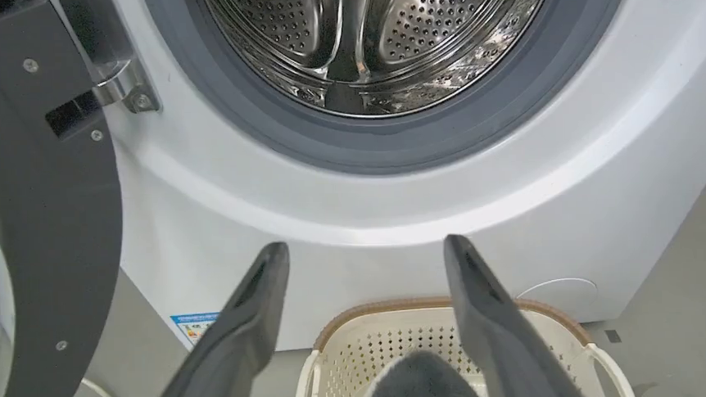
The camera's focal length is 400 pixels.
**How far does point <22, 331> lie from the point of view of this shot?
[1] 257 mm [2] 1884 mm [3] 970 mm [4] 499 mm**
1

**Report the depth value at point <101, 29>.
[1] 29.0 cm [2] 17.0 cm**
1

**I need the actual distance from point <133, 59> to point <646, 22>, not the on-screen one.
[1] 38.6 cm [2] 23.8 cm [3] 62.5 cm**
1

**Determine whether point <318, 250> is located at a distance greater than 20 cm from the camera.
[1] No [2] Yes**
2

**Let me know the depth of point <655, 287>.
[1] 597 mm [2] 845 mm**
1

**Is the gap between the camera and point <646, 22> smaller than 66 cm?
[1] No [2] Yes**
2

